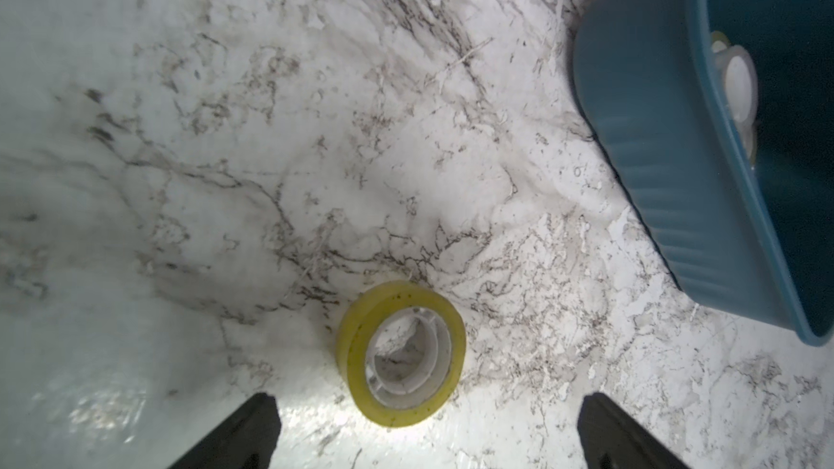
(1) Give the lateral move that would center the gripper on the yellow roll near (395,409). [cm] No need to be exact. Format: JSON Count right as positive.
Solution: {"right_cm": -1}
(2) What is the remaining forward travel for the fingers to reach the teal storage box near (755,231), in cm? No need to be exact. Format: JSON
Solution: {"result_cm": 7}
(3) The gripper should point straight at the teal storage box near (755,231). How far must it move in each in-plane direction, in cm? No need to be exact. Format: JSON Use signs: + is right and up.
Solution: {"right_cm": 15, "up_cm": 2}
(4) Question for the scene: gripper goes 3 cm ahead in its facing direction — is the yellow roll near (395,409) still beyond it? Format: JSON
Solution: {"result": false}
